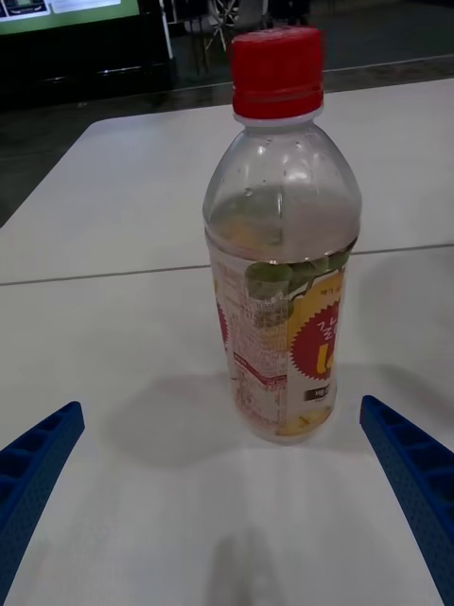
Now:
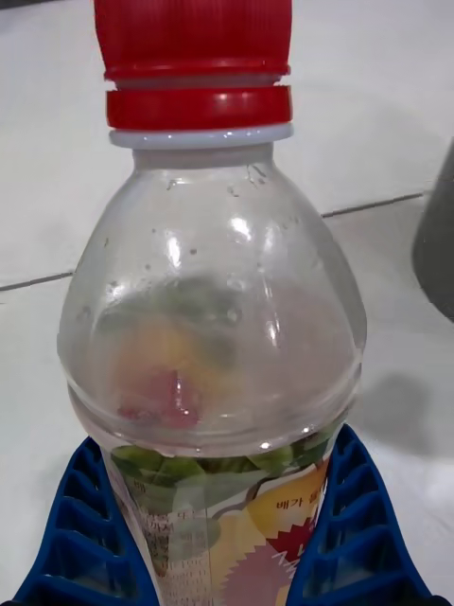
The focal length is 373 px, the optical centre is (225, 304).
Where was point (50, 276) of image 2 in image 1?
[166, 269]
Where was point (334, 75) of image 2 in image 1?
[433, 155]
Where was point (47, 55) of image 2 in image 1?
[192, 137]
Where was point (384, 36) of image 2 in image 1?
out of view
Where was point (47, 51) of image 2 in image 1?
[192, 135]
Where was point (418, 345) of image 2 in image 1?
out of view
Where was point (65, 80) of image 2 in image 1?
[202, 151]
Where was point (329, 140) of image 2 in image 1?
[426, 197]
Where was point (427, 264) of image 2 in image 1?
out of view
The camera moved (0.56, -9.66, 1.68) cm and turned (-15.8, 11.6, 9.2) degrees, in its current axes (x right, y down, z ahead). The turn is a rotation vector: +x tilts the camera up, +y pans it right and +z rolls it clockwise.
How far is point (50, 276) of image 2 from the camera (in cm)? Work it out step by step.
Same point in image 1: (166, 269)
Lens distortion: small
Corrected for the turn = (166, 269) rotated by (15.8, -11.6, -9.2) degrees = (63, 172)
Shift in y = 172 - 276 = -104 px
Pixels from centre = 172 - 304 = -132 px
Depth = (focal length * move down - pixels from centre * move ahead) / shift = (373 * (-9.66) - (-132) * 1.68) / (-104) = (-3603.18 - (-221.76)) / (-104) = -3381.42 / (-104) = 32.5 cm
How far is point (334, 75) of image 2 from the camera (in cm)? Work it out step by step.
Same point in image 1: (433, 155)
Lens distortion: small
Corrected for the turn = (433, 155) rotated by (15.8, -11.6, -9.2) degrees = (333, 8)
Shift in y = 8 - 75 = -67 px
Pixels from centre = 8 - 304 = -296 px
Depth = (focal length * move down - pixels from centre * move ahead) / shift = (373 * (-9.66) - (-296) * 1.68) / (-67) = (-3603.18 - (-497.28)) / (-67) = -3105.9 / (-67) = 46.4 cm
